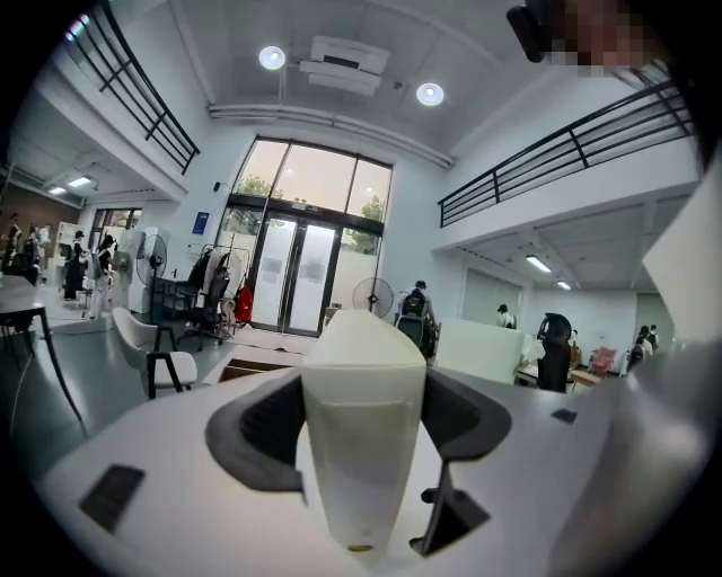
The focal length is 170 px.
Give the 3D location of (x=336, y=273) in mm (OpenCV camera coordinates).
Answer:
(-522, -253, 3495)

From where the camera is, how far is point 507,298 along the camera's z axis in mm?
4463

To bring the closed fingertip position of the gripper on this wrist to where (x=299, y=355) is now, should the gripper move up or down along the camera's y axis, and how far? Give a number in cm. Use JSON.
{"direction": "down", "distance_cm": 99.7}

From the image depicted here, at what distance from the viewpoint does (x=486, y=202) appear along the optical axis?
99.03 inches

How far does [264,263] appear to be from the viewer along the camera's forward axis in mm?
3125

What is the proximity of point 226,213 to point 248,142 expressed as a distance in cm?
179.8

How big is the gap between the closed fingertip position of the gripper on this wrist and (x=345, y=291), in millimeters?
3433

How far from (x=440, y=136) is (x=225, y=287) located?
5767 mm

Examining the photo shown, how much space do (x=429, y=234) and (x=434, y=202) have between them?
0.914m

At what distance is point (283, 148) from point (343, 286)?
3638 millimetres

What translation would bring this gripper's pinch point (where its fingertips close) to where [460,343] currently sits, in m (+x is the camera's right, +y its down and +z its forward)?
(0.257, 0.102, 0.295)

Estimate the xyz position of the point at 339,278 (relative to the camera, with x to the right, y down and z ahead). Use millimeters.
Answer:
(-475, -136, 3506)

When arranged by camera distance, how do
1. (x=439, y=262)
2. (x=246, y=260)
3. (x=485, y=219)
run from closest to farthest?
1. (x=485, y=219)
2. (x=246, y=260)
3. (x=439, y=262)

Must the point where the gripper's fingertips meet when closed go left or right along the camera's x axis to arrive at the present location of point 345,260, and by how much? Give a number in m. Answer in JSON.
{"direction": "left", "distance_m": 0.348}

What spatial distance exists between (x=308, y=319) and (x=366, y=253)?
6.135 ft

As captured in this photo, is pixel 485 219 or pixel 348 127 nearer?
pixel 485 219

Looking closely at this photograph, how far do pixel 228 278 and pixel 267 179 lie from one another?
245.6 cm

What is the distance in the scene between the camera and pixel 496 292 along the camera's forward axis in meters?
4.328

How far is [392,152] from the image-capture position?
348.4 cm

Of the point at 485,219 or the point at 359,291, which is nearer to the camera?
the point at 485,219

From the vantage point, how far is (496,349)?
30.0 cm

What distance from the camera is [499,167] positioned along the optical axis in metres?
2.117

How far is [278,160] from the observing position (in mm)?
3149

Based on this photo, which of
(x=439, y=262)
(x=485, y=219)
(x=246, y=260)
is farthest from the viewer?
(x=439, y=262)

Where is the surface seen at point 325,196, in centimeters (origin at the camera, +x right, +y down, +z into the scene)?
(-79.7, -195.4, 343.7)

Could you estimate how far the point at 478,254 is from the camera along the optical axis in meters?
3.924
